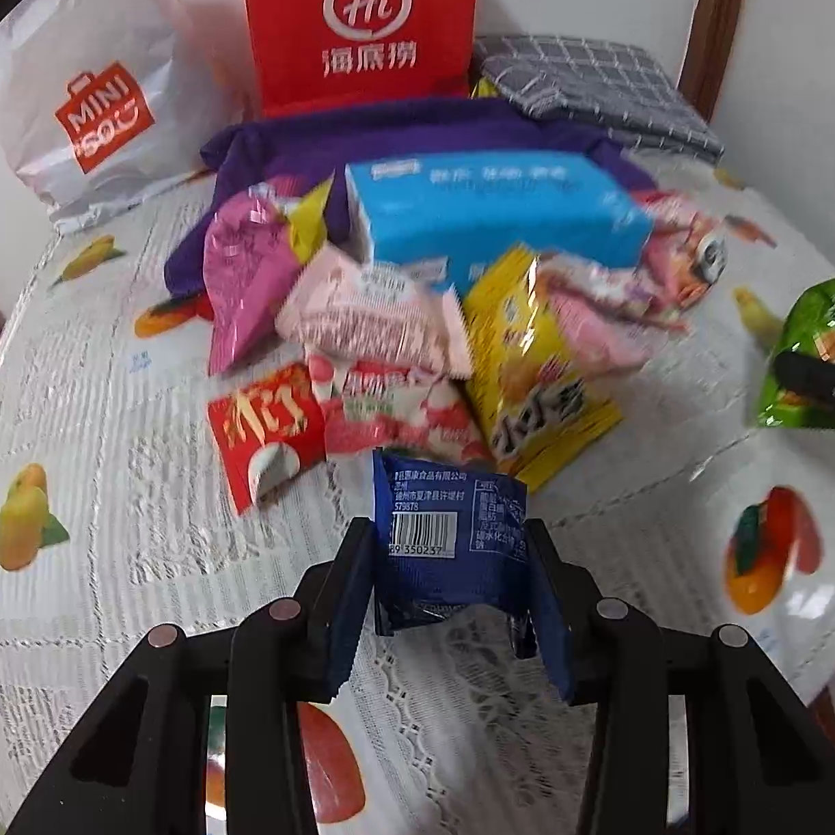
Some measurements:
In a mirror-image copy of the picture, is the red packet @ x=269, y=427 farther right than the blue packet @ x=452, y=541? yes
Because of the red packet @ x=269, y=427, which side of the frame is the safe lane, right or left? right
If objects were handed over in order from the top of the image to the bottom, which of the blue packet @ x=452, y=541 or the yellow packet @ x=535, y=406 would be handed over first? the yellow packet
